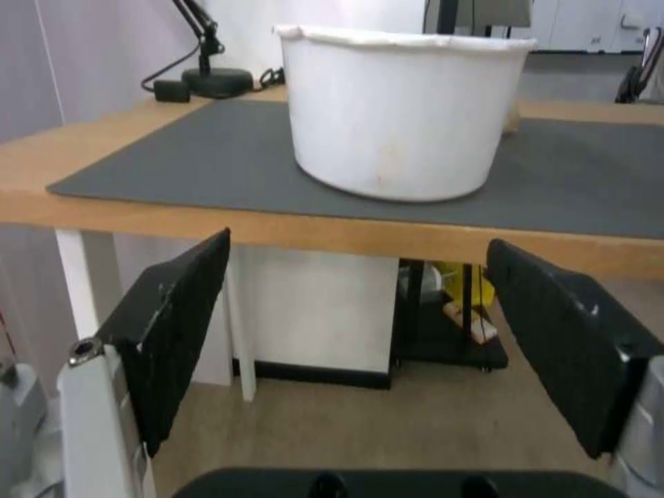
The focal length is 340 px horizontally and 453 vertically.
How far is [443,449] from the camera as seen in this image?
3.464ft

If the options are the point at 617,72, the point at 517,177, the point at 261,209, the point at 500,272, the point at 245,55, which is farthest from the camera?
the point at 617,72

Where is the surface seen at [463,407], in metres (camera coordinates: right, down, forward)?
(0.451, 0.415, 1.169)

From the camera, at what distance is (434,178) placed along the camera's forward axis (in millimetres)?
280

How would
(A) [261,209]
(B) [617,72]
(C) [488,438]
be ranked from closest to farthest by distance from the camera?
(A) [261,209] < (C) [488,438] < (B) [617,72]

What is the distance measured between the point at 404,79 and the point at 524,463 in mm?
1129

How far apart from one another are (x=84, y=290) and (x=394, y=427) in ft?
3.163

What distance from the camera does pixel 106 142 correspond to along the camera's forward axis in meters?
0.386

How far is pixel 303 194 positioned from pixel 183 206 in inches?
3.95

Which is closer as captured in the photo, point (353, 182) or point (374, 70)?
point (374, 70)

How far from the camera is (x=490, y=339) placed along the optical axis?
133.2 centimetres

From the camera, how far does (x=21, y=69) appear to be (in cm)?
74.0

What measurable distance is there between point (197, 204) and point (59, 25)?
2.861ft

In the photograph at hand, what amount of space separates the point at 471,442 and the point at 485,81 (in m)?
1.053

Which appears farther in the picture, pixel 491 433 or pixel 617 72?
pixel 617 72

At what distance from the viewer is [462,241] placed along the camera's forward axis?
271mm

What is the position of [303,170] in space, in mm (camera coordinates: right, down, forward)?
(-31, -59, 342)

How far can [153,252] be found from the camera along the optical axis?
3.456ft

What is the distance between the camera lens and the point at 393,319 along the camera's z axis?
44.27 inches

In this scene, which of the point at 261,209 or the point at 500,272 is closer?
the point at 500,272

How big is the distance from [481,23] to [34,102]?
6.517 ft

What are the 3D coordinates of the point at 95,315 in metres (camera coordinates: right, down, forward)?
(-0.276, 0.058, 0.385)

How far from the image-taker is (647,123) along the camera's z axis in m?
0.614
